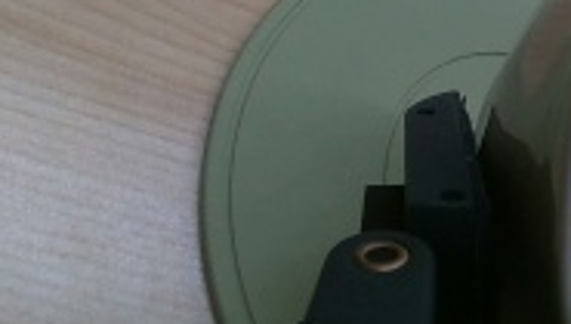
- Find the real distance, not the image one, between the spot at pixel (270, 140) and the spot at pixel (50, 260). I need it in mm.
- approx. 47 mm
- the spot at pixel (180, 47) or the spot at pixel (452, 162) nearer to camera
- the spot at pixel (452, 162)
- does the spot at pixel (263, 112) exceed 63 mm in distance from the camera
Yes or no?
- yes
